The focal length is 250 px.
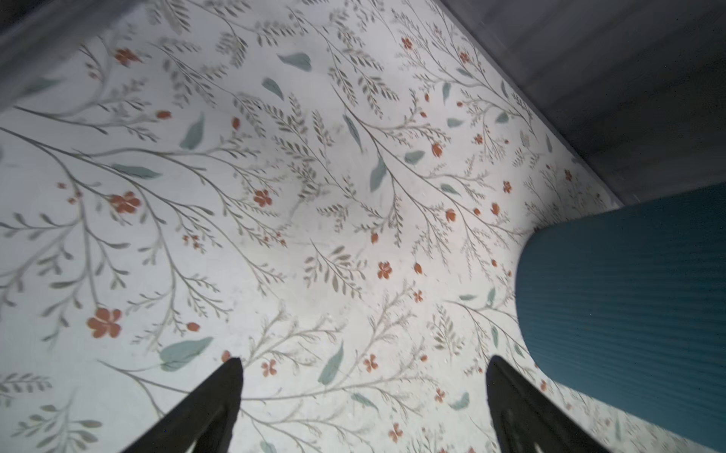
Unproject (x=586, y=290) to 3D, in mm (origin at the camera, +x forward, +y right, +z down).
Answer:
(249, 218, 58)

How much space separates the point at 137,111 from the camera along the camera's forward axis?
0.192 meters

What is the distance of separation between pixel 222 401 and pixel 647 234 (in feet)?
1.077

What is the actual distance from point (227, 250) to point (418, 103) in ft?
0.832

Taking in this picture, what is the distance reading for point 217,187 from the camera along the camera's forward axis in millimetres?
206

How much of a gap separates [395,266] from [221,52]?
24.2 centimetres

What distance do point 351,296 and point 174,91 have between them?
0.216 m

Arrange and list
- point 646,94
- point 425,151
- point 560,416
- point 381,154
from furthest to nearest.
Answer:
point 646,94, point 425,151, point 381,154, point 560,416

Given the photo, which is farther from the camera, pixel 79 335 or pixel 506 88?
pixel 506 88

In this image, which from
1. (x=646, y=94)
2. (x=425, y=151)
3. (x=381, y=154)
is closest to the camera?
(x=381, y=154)

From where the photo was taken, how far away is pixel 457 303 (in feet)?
0.920

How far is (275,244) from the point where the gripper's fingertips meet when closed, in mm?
148

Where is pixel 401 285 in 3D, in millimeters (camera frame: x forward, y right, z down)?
(256, 38, 55)

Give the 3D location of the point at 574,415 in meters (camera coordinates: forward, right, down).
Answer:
(0.325, 0.270, 0.226)

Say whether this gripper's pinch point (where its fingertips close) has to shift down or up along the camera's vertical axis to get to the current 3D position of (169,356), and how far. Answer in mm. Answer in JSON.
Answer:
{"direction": "down", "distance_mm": 34}

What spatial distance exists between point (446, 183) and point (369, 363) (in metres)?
0.200

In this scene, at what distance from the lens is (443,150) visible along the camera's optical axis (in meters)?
0.306

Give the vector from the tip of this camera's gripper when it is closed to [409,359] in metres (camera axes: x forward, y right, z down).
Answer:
(0.154, 0.045, 0.070)

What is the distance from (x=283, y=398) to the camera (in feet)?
0.659

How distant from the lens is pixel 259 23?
9.49 inches

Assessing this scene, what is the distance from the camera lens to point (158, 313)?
179 mm

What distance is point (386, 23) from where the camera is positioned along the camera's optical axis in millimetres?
302

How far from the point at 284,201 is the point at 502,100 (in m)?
0.338

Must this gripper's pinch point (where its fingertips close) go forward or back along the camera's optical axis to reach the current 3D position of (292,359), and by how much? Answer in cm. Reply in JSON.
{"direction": "forward", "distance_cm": 11.4}

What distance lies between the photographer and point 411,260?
0.266 metres

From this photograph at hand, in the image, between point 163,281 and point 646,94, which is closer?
point 163,281

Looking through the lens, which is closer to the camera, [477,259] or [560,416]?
[560,416]
